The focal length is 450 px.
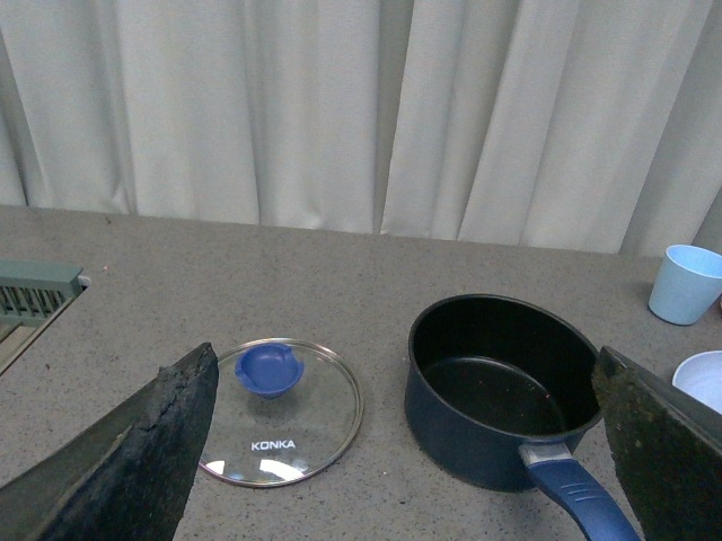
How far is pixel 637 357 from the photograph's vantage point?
1.723ft

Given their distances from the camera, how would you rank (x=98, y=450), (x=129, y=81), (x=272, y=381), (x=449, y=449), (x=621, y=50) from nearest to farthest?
1. (x=98, y=450)
2. (x=449, y=449)
3. (x=272, y=381)
4. (x=621, y=50)
5. (x=129, y=81)

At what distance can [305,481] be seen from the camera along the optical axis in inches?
14.39

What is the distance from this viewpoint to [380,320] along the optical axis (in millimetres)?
546

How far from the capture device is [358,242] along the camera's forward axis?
69.7 cm

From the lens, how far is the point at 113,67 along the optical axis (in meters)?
0.614

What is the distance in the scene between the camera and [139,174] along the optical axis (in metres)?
0.689

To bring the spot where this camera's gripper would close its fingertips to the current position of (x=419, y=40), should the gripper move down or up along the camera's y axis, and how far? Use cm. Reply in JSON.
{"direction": "up", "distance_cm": 31.2}

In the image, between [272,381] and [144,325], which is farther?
[144,325]

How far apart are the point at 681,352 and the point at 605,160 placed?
27.9 cm

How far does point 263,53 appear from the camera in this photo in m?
0.595

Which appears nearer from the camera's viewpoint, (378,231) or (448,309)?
(448,309)

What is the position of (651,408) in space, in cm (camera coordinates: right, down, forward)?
(5.3, 2.4, 8.1)

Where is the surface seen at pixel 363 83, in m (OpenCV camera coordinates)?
(0.005, -0.258, 0.596)

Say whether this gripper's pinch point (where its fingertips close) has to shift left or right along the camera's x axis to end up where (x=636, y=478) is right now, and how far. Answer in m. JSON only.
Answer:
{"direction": "right", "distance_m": 0.042}

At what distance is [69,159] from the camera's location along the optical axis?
68.0 cm

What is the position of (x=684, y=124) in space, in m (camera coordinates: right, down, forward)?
(0.452, -0.215, 0.623)

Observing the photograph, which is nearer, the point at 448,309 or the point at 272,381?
the point at 272,381

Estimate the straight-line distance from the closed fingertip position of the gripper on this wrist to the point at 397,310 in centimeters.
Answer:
46.5

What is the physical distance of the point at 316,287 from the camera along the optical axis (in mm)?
594

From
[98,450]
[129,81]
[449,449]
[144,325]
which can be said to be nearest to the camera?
[98,450]

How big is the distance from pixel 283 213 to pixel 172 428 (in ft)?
2.182

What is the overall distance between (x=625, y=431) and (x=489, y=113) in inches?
23.80

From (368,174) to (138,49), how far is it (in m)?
0.348

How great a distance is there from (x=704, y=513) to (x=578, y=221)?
2.289 feet

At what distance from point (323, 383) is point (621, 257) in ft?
1.786

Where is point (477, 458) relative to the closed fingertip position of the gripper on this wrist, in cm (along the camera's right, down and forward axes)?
(8.0, 12.0, 24.3)
